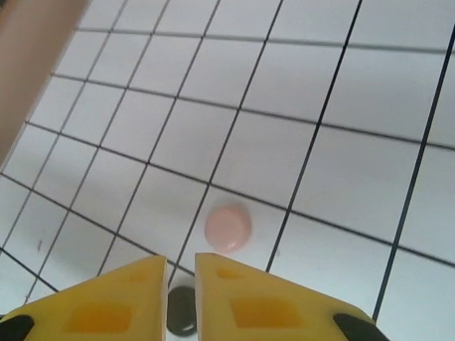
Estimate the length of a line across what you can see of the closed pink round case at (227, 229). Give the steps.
Actual size ≈ 5.1 cm
Edge pixels: (205, 229), (250, 229)
Size in pixels = 250 - 205 = 45 px
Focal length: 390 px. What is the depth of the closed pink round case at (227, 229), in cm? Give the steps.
Distance = focal length * actual size / size in pixels = 390 * 5.1 / 45 = 44.2 cm
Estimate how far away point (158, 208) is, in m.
0.49
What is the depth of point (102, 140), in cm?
59.0
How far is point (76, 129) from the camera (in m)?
0.63
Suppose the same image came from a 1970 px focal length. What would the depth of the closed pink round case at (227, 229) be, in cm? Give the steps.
Distance = focal length * actual size / size in pixels = 1970 * 5.1 / 45 = 223.3 cm
